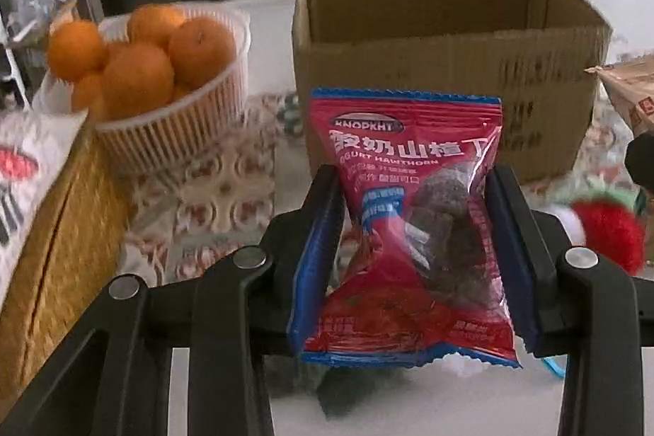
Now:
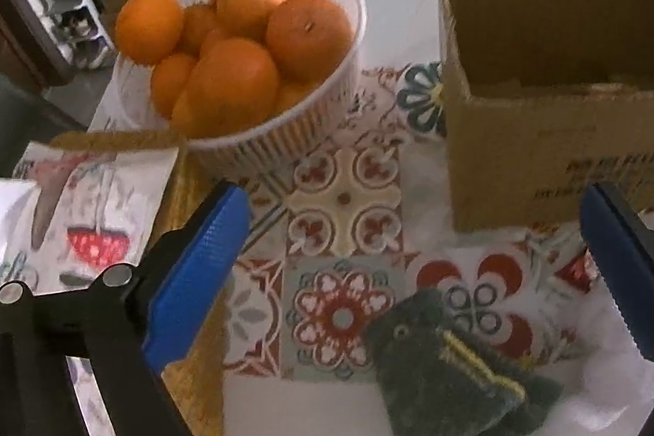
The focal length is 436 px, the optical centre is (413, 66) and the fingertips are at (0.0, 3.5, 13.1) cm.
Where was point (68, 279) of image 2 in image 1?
out of view
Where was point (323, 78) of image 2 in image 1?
[210, 79]
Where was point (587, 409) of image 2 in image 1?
[453, 354]
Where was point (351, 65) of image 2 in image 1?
[236, 81]
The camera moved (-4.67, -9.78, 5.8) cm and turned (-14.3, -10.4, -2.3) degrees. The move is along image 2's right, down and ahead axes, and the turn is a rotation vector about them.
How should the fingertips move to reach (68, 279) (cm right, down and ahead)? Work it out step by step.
Match in image 1: out of view, so can't triangulate
Depth ≈ 15.0 cm
Right of the camera ≈ -17.7 cm
Down from the camera ≈ 10.9 cm
Offset = (right, down, depth) − fingertips = (-17.7, 10.9, 15.0) − (0.0, 3.5, 13.1) = (-17.7, 7.4, 1.9) cm
Between the fingers? no
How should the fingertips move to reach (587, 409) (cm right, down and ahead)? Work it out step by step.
Match in image 1: (453, 354)
Lens distortion: too large to triangulate
Depth ≈ 18.7 cm
Right of the camera ≈ 10.5 cm
Down from the camera ≈ 20.8 cm
Offset = (right, down, depth) − fingertips = (10.5, 20.8, 18.7) − (0.0, 3.5, 13.1) = (10.5, 17.3, 5.6) cm
Between the fingers? no
